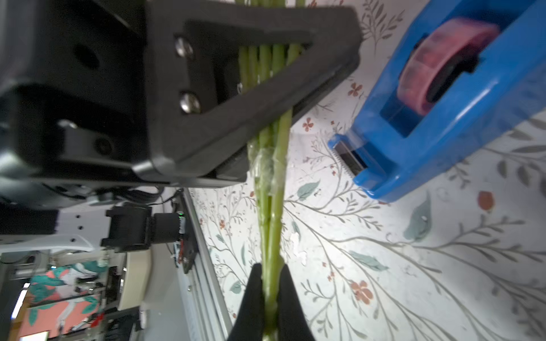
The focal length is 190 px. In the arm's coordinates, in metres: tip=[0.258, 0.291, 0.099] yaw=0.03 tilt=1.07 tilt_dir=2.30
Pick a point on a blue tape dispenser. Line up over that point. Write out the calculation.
Blue tape dispenser: pixel (461, 83)
Spot straight below the gripper: (357, 258)
Gap right in the picture ≈ 0.079 m
Gap up in the picture ≈ 0.079 m
Picture right, in the arm's axes = (cos(yaw), sin(yaw)) = (cos(0.03), sin(0.03)) = (1.000, 0.030)
Picture up, in the arm's axes = (-sin(yaw), cos(yaw)) = (-0.030, 1.000)
Move = gap right × picture right + gap up × picture up = 0.079 × (1.000, 0.030) + 0.079 × (-0.030, 1.000) = (0.077, 0.081) m
Goal = tip + move = (0.258, 0.291) + (0.077, 0.081) = (0.335, 0.372) m
Length of the move = √(0.077² + 0.081²) = 0.112 m
Already lined up (within 0.02 m)? 0.112 ≥ 0.02, so no
